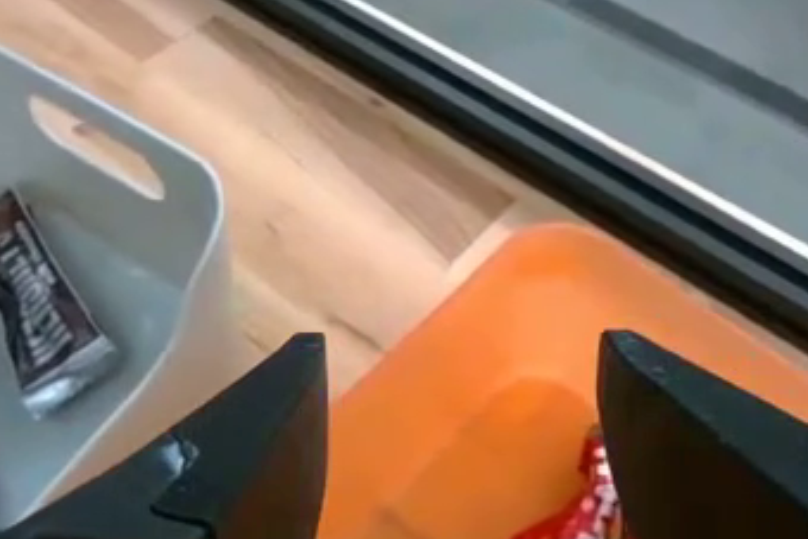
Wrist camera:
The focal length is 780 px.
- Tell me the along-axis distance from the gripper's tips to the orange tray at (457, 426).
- That'd be 107 millimeters.
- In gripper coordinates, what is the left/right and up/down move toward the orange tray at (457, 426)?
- Shift 4 millimeters right and 81 millimeters down.
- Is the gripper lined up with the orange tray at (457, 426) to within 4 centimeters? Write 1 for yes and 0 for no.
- 0
